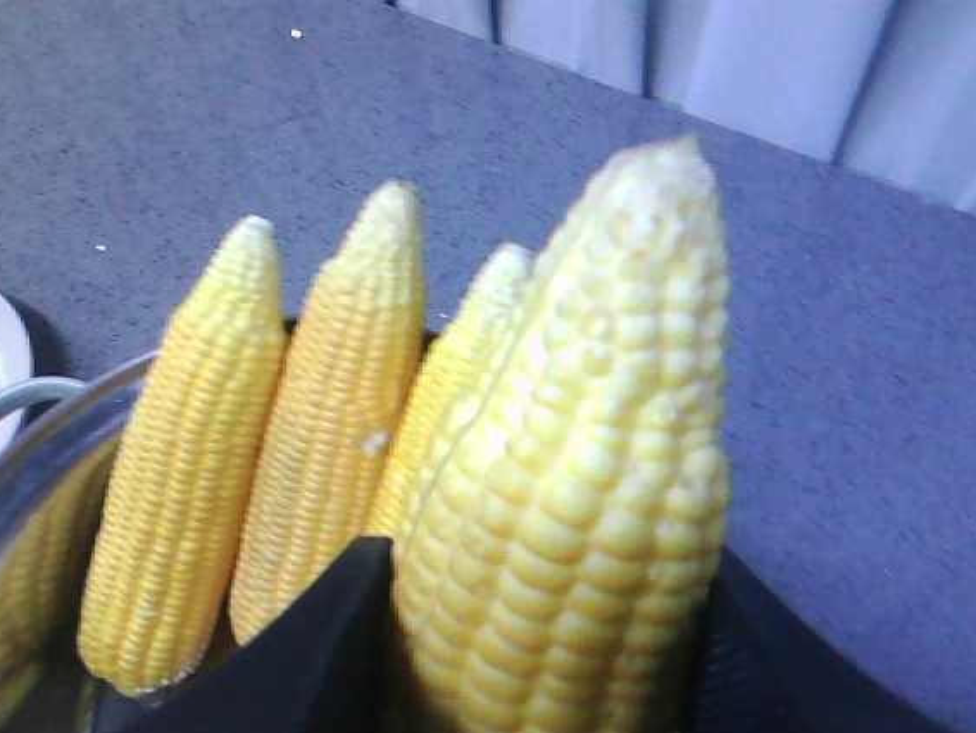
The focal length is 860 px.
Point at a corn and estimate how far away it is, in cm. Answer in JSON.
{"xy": [181, 475], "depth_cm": 28.0}
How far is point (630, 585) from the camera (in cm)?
9.3
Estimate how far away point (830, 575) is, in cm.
40.5
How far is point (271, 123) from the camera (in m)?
0.573
